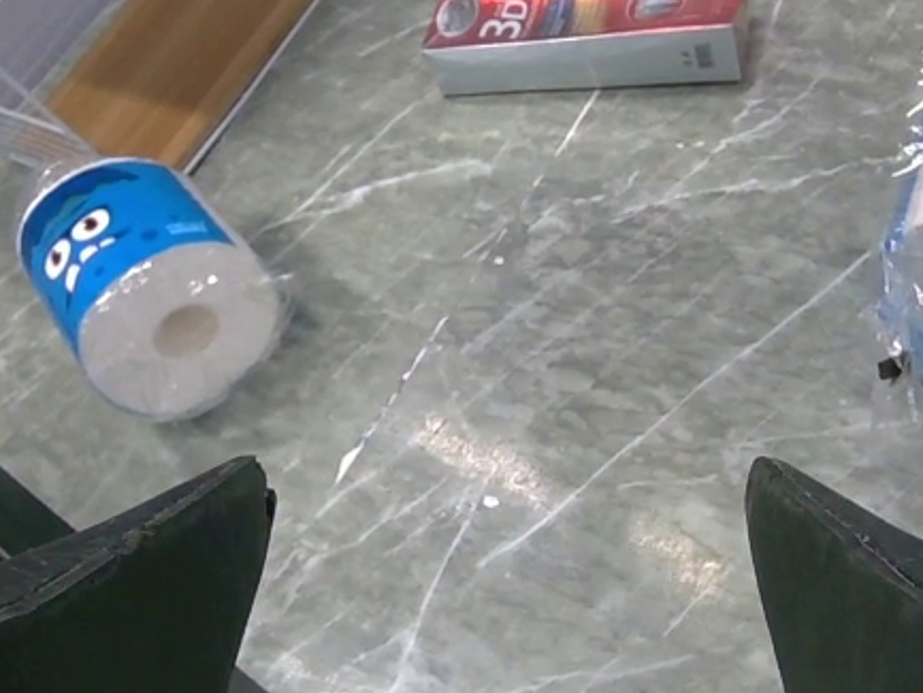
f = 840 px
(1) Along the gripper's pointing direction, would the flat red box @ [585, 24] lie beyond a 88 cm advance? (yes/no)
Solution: no
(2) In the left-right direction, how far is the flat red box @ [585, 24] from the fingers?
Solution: From here, 3.2 cm right.
